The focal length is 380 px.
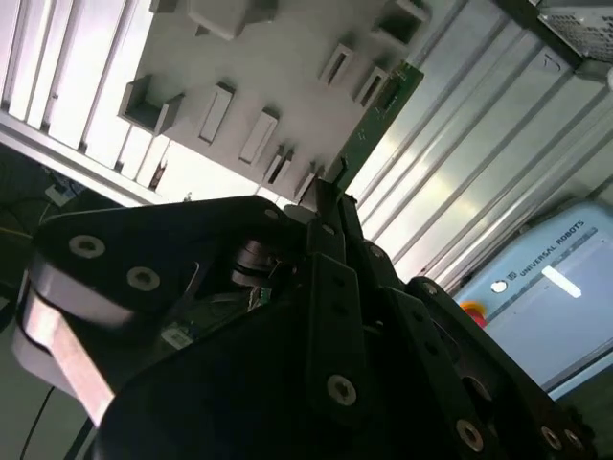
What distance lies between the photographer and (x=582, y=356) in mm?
469

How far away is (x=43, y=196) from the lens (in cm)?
132.7

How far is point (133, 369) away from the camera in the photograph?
0.068 meters

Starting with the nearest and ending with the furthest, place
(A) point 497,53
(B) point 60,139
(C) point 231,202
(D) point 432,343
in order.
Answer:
(D) point 432,343 < (C) point 231,202 < (A) point 497,53 < (B) point 60,139

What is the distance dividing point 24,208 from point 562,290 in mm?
1614

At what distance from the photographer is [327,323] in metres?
0.078

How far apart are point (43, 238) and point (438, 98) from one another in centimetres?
35.2

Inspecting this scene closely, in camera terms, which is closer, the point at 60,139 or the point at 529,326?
the point at 60,139

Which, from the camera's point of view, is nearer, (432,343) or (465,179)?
(432,343)

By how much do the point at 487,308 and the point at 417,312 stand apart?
1.269ft

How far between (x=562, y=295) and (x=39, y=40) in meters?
0.592

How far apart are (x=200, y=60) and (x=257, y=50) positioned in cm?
5.2

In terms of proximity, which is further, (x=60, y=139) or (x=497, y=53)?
(x=60, y=139)

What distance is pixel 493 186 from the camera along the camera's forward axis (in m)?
0.393

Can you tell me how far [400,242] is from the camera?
43.4cm

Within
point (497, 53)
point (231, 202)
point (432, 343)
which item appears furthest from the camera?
point (497, 53)

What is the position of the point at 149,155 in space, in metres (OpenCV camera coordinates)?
(-0.162, -0.075, 0.395)

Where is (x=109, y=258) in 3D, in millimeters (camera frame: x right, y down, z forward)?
(-38, 6, 74)

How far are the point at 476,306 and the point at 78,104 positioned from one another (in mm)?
474

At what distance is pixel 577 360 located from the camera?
0.474 meters

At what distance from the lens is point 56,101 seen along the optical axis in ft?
1.221

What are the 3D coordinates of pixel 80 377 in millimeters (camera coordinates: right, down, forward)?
(-41, 27, 69)

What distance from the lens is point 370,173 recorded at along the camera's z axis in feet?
1.291
